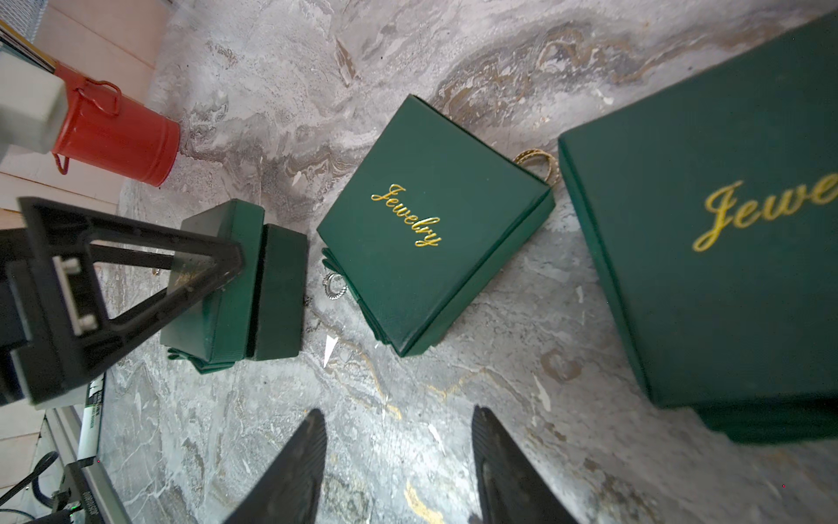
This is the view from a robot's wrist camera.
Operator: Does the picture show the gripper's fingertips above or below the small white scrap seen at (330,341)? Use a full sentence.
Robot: In the picture, the gripper's fingertips are below the small white scrap seen at (330,341).
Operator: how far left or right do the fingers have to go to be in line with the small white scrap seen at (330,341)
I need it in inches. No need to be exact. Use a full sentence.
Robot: The lateral move that lines the hand up with the small white scrap seen at (330,341) is 2 inches to the left.
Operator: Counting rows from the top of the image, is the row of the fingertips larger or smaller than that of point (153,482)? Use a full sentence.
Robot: The row number is smaller for the fingertips.
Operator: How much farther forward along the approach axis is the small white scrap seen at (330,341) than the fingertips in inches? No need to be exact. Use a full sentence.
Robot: The approach-axis offset between the TCP and the small white scrap seen at (330,341) is 3 inches.
